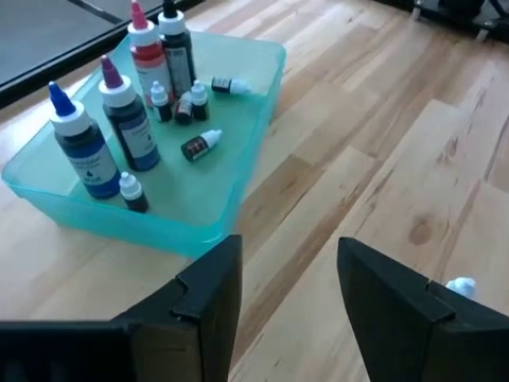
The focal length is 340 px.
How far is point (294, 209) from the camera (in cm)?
33.5
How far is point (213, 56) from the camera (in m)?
0.414
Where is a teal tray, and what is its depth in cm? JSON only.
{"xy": [194, 190], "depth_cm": 34.3}
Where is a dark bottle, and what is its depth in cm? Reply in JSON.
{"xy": [175, 36], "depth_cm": 36.1}
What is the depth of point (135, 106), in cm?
29.8
